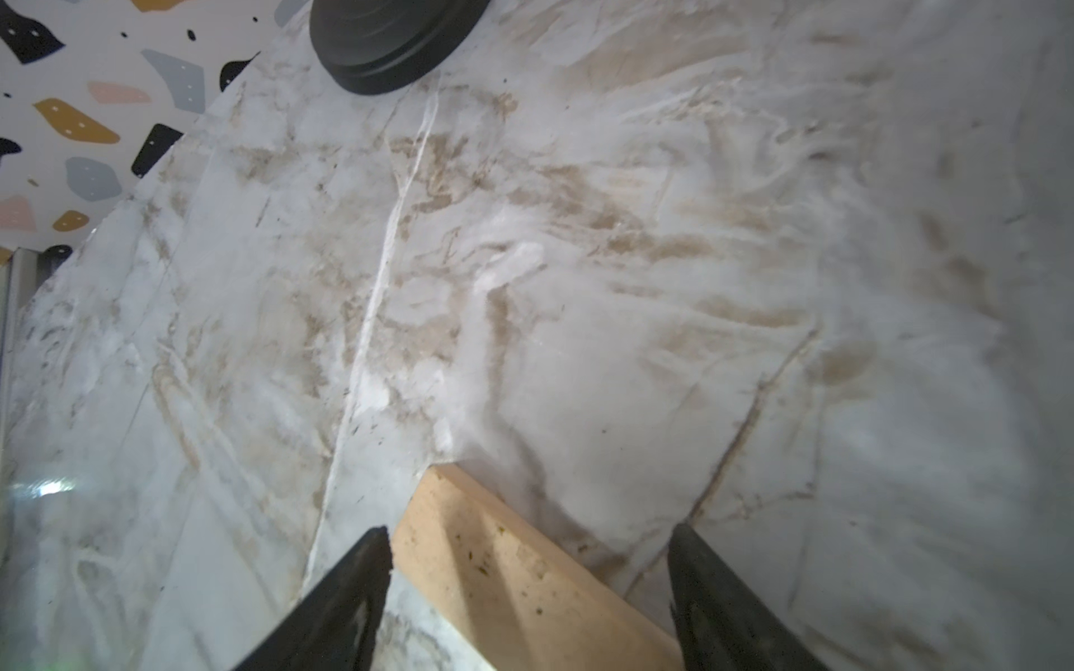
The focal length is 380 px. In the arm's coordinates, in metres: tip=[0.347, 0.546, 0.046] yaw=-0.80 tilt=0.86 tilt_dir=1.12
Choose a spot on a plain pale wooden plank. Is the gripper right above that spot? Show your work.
Plain pale wooden plank: pixel (538, 616)
Where the gripper would land: (538, 545)
Gap right in the image ≈ 0.000 m
Gap up in the image ≈ -0.015 m
Image right, in the arm's axes = (cos(yaw), sin(yaw)) = (cos(-0.80), sin(-0.80)) = (0.697, -0.717)
Image up, in the arm's axes = (-sin(yaw), cos(yaw)) = (0.717, 0.697)
Move = gap right × image right + gap up × image up = 0.000 × (0.697, -0.717) + (-0.015) × (0.717, 0.697) = (-0.011, -0.010) m
Goal = tip + move = (0.347, 0.546) + (-0.011, -0.010) = (0.336, 0.536) m
Length of the move = √((-0.011)² + (-0.010)²) = 0.015 m
Lined up (within 0.02 m)? 0.015 < 0.02, so yes
